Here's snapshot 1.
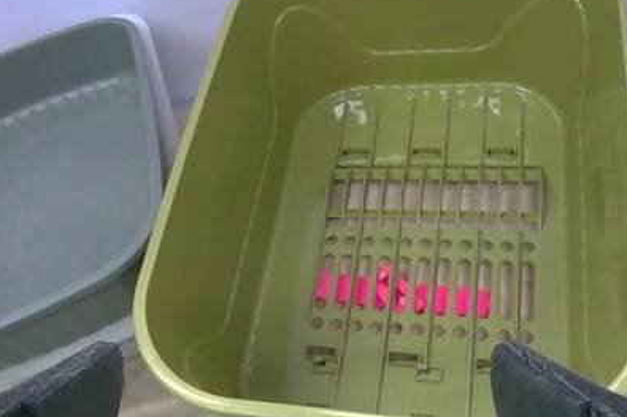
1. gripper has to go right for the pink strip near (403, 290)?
Yes
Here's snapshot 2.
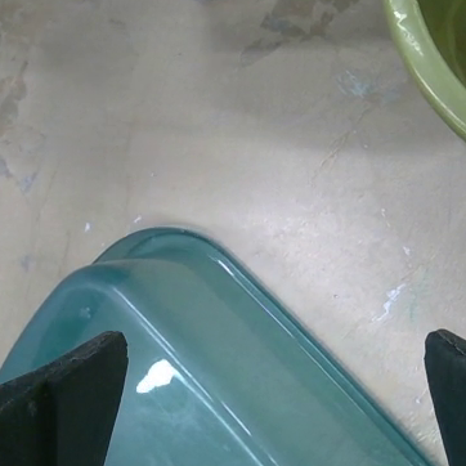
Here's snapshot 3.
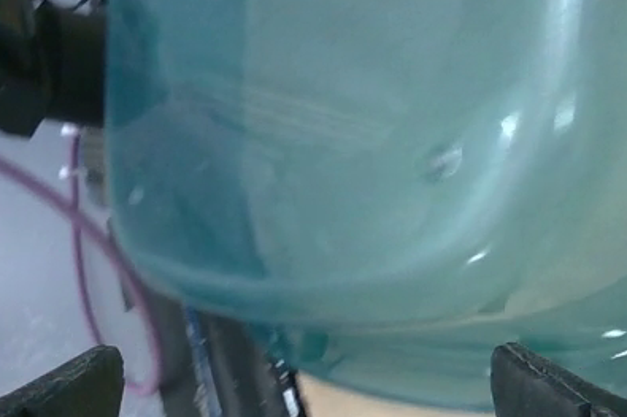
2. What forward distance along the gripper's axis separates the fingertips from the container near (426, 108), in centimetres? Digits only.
12.1
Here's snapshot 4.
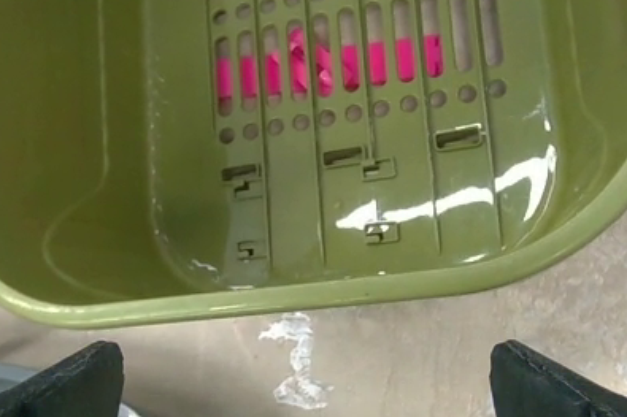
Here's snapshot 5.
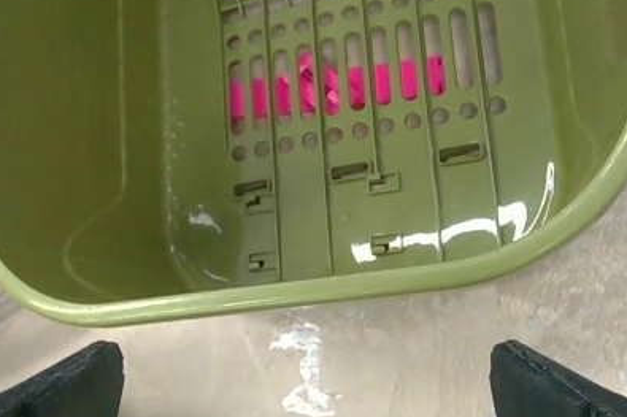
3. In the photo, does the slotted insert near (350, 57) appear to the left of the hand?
No
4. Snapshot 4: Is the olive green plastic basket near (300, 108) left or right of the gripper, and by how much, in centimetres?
left by 0.4
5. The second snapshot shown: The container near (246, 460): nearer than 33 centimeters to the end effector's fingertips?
Yes
